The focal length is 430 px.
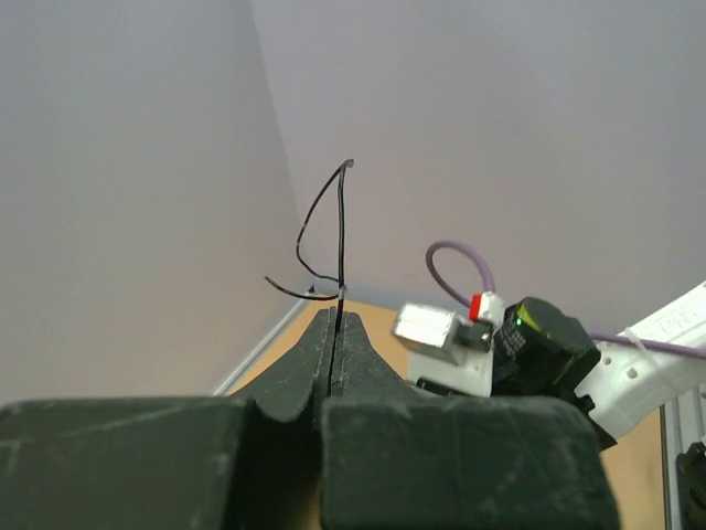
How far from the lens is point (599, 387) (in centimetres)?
35.0

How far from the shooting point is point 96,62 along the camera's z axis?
528mm

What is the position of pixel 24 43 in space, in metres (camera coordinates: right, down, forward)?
(-0.356, -0.244, 0.460)

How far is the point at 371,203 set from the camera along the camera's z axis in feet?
2.864

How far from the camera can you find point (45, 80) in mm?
484

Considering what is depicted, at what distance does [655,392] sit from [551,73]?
18.11 inches

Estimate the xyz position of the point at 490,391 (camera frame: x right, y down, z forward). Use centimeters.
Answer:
(9.4, 8.4, 30.2)

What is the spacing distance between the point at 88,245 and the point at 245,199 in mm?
303

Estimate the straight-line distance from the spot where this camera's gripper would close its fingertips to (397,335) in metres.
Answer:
0.146

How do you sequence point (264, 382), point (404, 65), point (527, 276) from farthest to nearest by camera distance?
point (527, 276) > point (404, 65) > point (264, 382)

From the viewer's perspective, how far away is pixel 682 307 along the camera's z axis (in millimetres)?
340

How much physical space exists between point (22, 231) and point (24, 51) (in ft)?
0.644

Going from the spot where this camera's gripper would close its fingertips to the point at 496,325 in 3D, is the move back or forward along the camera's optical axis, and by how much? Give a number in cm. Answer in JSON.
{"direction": "forward", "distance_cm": 17.3}

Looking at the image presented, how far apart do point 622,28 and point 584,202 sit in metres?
0.246

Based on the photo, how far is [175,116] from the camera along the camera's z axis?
646mm

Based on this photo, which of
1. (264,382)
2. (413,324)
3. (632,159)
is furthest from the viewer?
(632,159)

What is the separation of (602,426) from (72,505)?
40.7cm

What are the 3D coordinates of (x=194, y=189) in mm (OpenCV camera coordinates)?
(-265, -134, 705)

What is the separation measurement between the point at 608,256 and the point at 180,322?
72.8cm

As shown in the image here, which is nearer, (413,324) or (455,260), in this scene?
(413,324)

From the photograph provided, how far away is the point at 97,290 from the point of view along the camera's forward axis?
592 millimetres

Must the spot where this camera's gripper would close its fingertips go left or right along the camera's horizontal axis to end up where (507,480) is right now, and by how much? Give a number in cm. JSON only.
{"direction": "right", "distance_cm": 1.7}

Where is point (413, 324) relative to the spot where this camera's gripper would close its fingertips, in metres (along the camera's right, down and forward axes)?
(0.044, 0.019, 0.137)

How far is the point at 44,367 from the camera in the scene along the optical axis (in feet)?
1.803

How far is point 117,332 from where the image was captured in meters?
0.631

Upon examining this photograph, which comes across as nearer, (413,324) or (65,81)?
(413,324)
